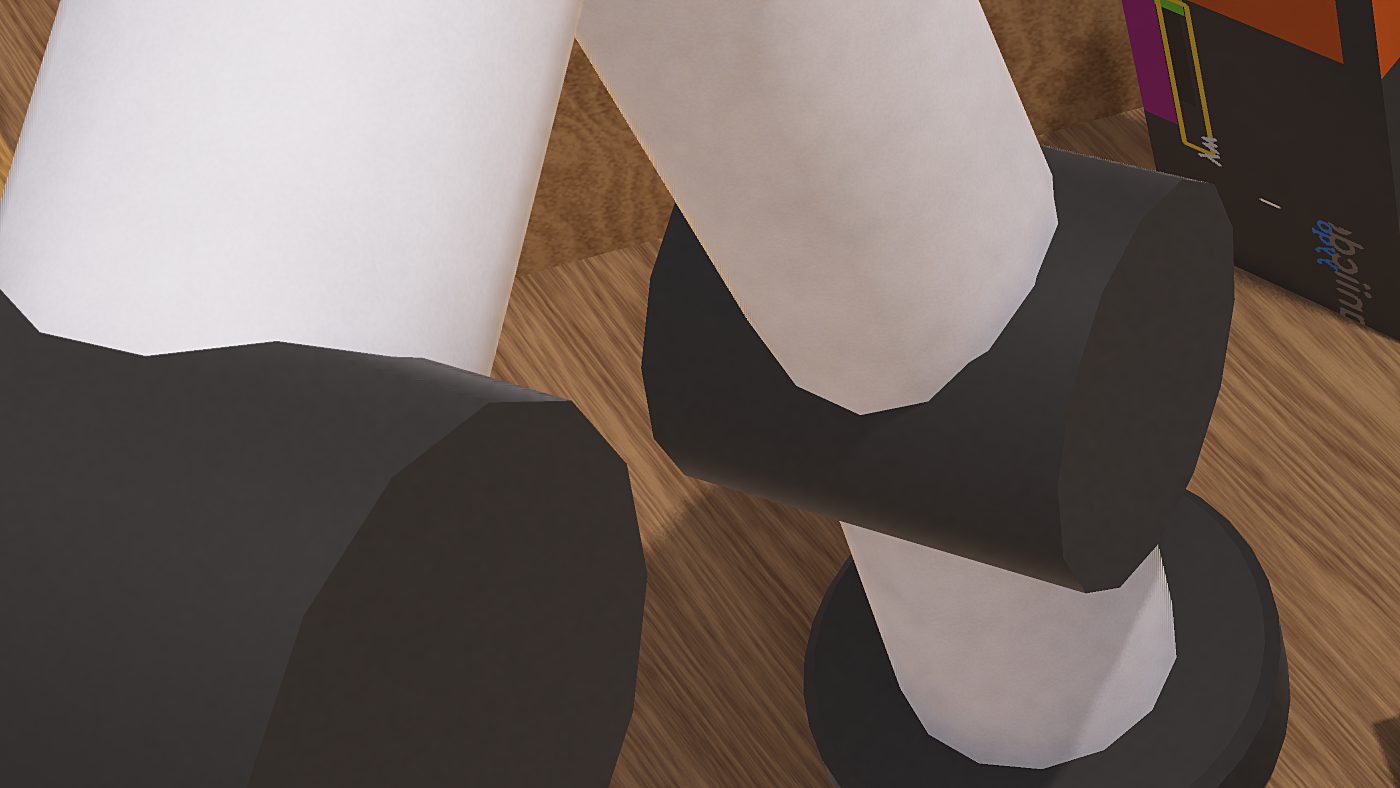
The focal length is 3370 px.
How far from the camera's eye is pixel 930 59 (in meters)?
0.70

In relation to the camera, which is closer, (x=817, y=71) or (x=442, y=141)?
(x=442, y=141)

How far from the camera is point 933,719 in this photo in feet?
3.09

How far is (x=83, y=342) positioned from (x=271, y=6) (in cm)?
5.8

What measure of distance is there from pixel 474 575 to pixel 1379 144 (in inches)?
21.38

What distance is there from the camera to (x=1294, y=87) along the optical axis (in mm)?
972

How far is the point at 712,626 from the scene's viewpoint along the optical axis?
103.7cm

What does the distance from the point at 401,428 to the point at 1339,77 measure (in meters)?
0.54

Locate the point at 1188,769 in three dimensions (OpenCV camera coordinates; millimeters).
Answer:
(134, 103, 928)

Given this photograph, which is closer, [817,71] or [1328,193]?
[817,71]

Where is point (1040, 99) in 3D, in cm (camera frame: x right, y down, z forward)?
(11.2, -9.7, 111.1)

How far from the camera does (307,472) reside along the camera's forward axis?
459 mm

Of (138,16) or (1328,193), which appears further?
(1328,193)

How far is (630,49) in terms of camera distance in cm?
67.8

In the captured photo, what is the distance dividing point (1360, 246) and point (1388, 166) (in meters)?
0.05

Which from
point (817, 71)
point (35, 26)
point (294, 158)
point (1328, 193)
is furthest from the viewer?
point (35, 26)

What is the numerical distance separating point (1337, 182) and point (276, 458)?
59.1 cm

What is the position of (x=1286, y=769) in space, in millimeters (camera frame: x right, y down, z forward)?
(167, 107, 960)

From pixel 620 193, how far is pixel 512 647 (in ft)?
2.07

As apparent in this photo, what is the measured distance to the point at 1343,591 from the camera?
3.251 feet

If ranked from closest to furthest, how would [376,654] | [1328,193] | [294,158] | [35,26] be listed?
[376,654]
[294,158]
[1328,193]
[35,26]

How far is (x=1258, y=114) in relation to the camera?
0.99m

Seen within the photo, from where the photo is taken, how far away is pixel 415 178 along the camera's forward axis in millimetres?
505
